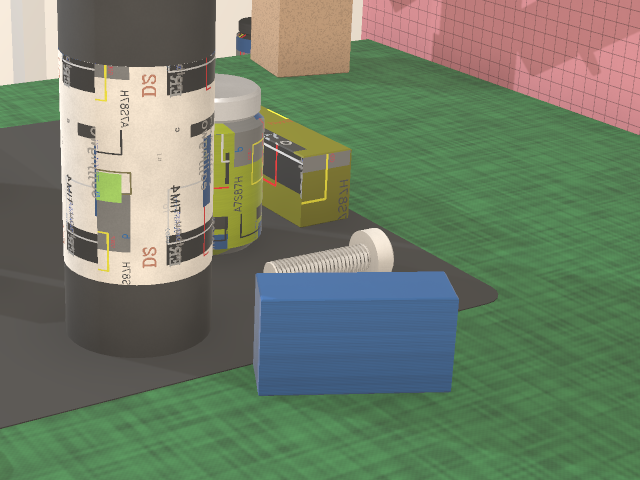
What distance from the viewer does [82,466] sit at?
59.3cm

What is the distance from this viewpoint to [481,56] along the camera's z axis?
4.024ft

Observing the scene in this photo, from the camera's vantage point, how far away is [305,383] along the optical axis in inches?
25.94

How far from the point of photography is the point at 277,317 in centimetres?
64.4

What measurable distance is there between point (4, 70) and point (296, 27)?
218.9 cm

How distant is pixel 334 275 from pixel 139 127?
0.118 meters

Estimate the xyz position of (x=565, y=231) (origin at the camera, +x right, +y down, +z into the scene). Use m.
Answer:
(0.158, -0.005, 0.884)

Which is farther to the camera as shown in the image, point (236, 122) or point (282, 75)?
point (282, 75)

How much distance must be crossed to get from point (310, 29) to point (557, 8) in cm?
21.5

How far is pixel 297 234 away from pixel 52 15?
8.328 ft

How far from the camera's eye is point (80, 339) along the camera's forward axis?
69.7cm

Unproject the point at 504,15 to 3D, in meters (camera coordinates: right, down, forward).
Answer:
(0.160, -0.195, 1.193)

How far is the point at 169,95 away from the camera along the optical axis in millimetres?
644

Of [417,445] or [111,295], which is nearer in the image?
[417,445]

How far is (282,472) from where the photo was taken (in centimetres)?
59.6

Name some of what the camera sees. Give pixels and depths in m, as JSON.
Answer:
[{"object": "bolt", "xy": [351, 258], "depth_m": 0.775}]

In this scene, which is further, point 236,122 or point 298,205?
point 298,205

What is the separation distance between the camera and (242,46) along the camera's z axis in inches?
74.65
